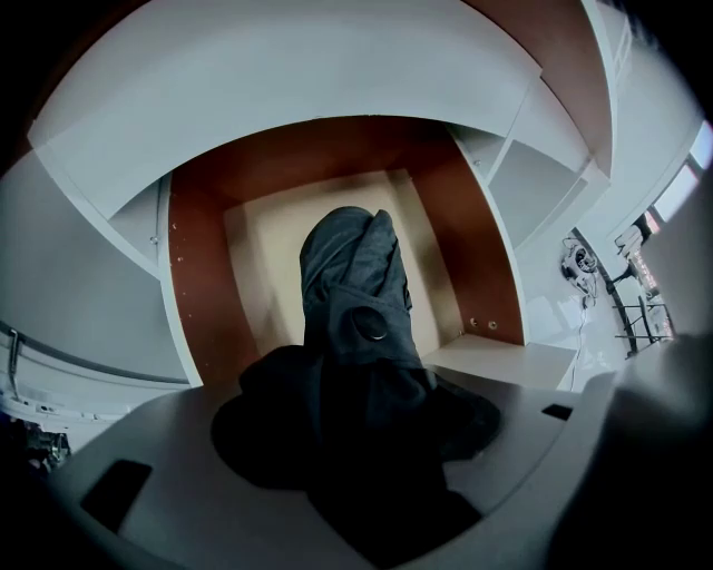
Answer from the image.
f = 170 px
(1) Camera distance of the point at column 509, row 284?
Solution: Estimated at 14.0 centimeters.
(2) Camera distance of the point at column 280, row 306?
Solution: Estimated at 18.4 centimeters.
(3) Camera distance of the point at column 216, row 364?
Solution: Estimated at 10.0 centimeters.
